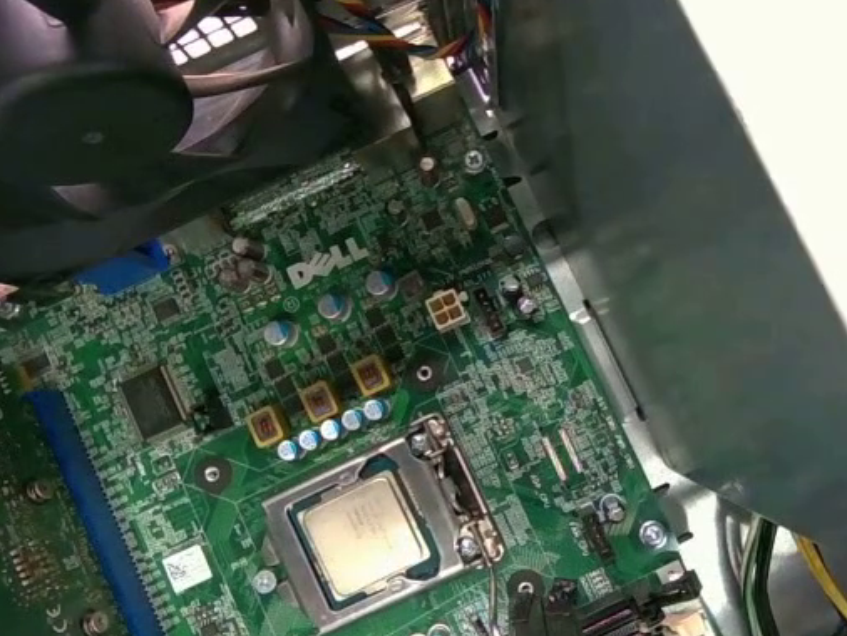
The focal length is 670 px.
A shout from the camera bounces off each object. Which of the black fan seen at x=97, y=146 or the chip seen at x=158, y=412 sends its echo back slower?

The chip.

Seen through the front of a slide of this image, which side holds the chip seen at x=158, y=412, left or right?

Left.

